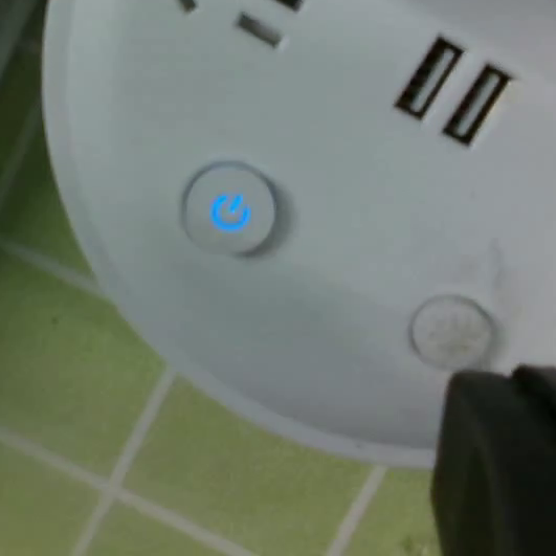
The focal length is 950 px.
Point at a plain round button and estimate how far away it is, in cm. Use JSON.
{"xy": [450, 329], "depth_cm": 15.6}
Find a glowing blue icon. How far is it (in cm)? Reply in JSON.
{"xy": [230, 210], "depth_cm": 15.5}
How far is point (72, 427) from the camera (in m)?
0.20
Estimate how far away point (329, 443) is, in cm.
16.9
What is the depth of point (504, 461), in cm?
9.2
